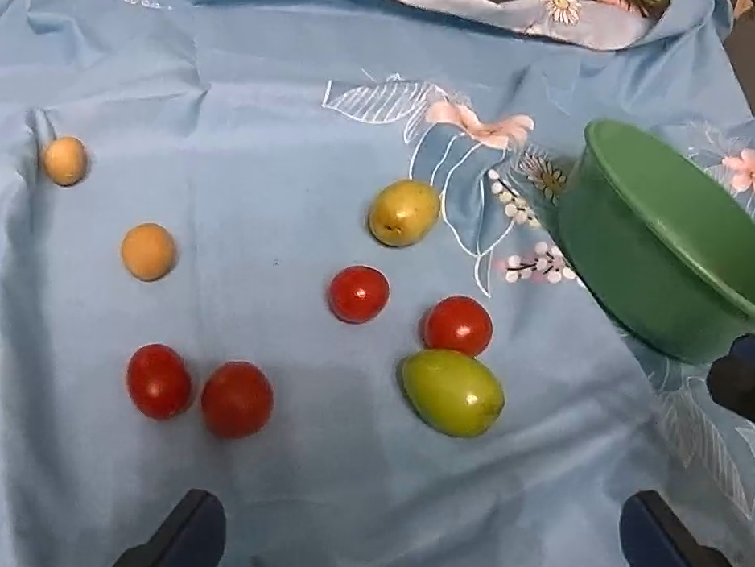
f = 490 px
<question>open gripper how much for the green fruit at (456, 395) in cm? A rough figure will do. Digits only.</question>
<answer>4</answer>
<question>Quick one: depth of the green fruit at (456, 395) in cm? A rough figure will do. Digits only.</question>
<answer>20</answer>
